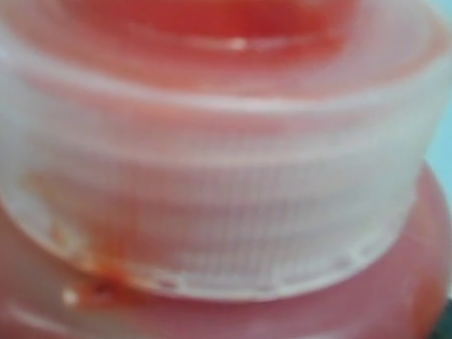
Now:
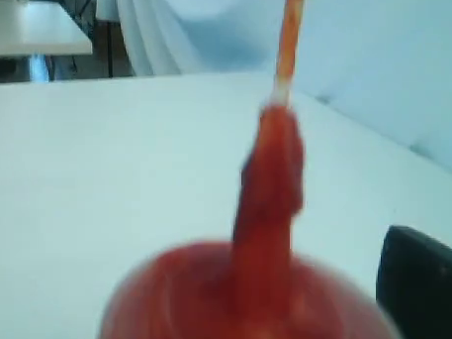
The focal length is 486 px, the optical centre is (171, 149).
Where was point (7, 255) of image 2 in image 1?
out of view
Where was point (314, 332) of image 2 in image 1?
on the gripper
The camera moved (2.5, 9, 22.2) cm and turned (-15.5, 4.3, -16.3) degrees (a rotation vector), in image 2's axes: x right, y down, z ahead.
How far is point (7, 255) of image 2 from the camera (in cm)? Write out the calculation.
In image 1: out of view, so can't triangulate
Depth by eye ≈ 37.8 cm
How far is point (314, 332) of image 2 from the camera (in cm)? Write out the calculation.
In image 1: it moves with the camera, so can't triangulate
Depth by eye ≈ 7.9 cm
